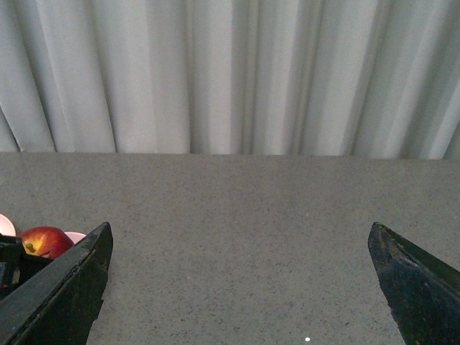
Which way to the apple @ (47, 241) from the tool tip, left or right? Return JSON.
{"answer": "left"}

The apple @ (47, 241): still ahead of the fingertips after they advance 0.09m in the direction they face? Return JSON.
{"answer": true}

